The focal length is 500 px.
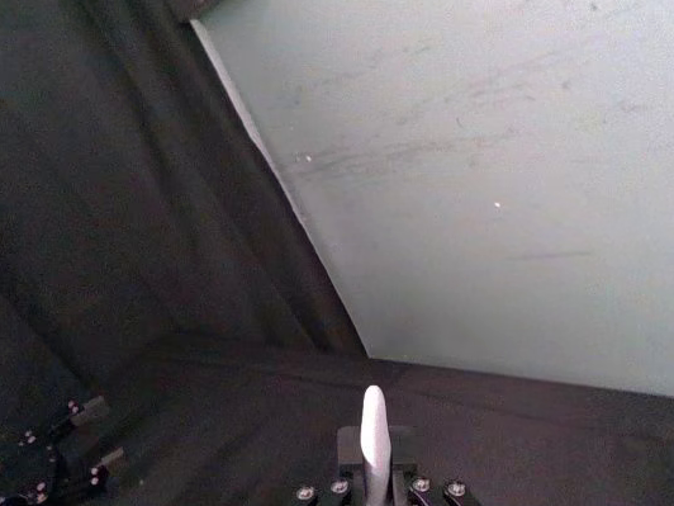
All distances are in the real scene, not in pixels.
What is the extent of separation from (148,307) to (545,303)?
701 millimetres

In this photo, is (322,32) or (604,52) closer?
(604,52)

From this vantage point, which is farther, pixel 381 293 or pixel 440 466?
pixel 381 293

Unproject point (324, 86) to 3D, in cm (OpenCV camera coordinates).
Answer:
(-1.9, -26.4, 79.3)

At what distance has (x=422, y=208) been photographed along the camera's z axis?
805mm

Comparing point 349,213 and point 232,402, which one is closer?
point 232,402

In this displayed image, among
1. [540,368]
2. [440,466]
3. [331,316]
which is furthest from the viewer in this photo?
[331,316]

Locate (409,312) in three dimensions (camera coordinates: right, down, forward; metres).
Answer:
(0.140, 0.115, 0.959)

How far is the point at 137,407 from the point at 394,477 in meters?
0.687

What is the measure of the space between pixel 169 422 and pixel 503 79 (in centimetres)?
61.4

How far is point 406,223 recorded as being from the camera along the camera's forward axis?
0.846 m

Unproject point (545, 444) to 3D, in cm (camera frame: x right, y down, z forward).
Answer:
(15.9, 14.6, 37.7)

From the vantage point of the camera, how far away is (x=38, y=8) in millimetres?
786

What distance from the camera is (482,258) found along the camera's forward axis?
2.589ft

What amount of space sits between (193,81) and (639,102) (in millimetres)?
690

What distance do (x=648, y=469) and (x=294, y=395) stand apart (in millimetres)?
361

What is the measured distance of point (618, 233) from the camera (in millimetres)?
637

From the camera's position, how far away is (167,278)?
0.946 m

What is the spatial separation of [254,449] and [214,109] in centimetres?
61.0

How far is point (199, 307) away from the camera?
38.40 inches

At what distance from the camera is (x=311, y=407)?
0.544 metres

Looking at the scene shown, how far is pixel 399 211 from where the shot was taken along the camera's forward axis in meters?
0.839

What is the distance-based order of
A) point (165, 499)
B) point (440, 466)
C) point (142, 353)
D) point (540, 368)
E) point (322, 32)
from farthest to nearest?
point (142, 353) → point (540, 368) → point (322, 32) → point (165, 499) → point (440, 466)
